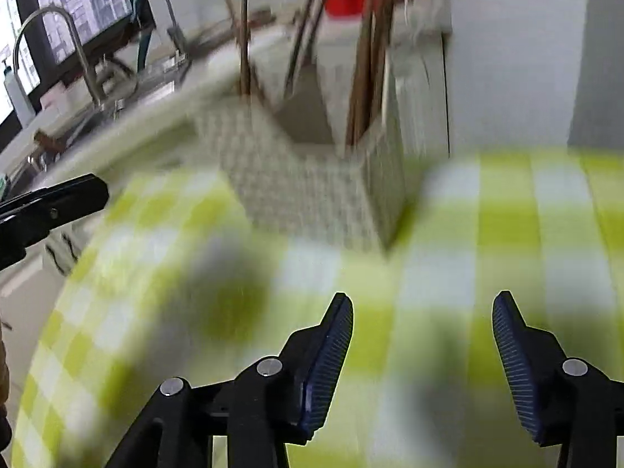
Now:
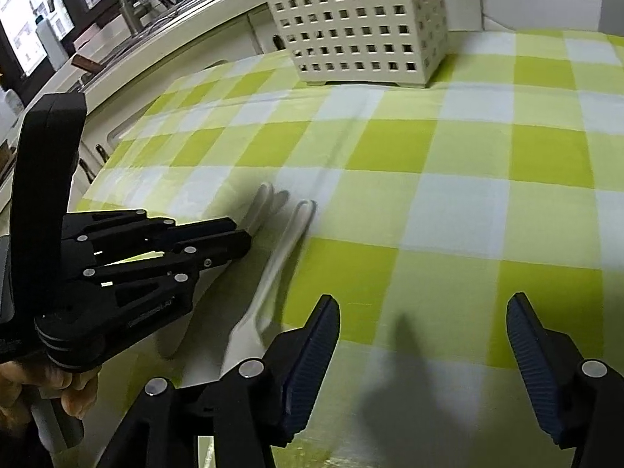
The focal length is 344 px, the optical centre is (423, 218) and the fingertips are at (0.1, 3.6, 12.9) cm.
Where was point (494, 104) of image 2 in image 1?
[456, 274]
